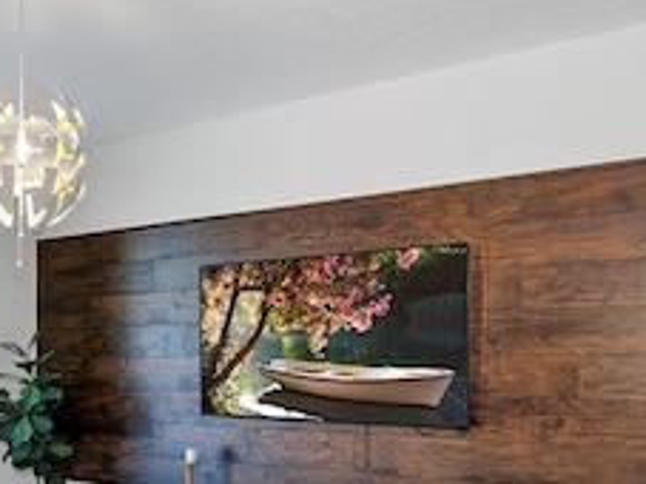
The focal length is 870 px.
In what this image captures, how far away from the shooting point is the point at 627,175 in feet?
12.8

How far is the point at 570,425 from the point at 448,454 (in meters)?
0.55

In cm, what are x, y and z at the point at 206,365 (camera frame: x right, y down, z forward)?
(-66, 69, 481)

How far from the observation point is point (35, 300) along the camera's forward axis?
5.59 meters

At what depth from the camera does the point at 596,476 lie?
380 centimetres

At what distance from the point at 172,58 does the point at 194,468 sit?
7.31 feet

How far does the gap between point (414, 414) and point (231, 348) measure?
1081mm

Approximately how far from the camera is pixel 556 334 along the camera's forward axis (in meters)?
3.97

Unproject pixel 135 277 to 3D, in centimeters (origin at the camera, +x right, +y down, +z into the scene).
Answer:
(-114, 21, 514)

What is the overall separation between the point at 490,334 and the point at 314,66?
4.76ft

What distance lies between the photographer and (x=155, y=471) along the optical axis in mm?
4946

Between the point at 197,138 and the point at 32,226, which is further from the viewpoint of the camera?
the point at 197,138

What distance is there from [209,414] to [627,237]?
2242 mm

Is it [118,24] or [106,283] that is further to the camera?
[106,283]

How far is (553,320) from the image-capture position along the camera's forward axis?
3.98 m

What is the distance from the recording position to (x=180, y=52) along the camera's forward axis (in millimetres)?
3933

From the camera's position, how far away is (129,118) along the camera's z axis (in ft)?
16.0

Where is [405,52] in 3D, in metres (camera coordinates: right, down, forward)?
(0.32, -0.80, 4.09)

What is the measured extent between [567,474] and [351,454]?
3.31ft

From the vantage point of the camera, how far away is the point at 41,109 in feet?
9.23

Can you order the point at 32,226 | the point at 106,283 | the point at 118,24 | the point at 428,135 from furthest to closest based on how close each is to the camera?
the point at 106,283
the point at 428,135
the point at 118,24
the point at 32,226

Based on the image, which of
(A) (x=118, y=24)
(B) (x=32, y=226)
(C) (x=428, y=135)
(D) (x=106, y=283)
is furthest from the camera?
(D) (x=106, y=283)

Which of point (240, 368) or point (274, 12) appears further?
point (240, 368)
